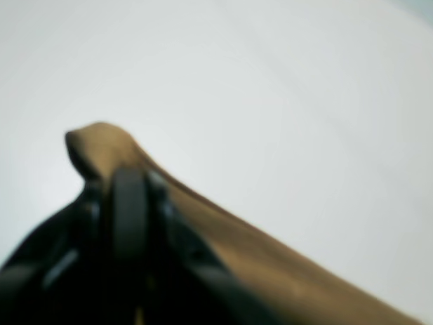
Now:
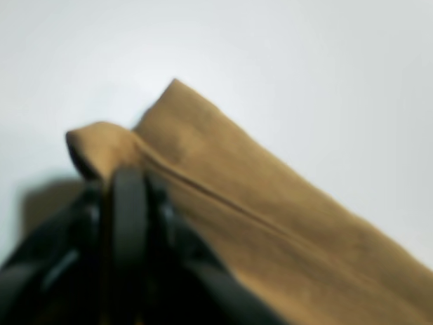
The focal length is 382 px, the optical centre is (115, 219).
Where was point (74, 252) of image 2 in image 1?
on the gripper
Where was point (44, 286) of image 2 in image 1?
on the gripper
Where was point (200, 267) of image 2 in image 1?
on the gripper
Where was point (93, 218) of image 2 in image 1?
on the gripper
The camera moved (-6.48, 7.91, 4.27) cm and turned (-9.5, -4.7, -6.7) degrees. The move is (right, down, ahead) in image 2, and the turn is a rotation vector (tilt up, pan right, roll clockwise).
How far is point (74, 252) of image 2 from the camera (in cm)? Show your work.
Match in image 1: it moves with the camera, so can't triangulate
Depth ≈ 9.1 cm
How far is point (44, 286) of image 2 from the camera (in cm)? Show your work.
Match in image 1: it moves with the camera, so can't triangulate
Depth ≈ 8.0 cm
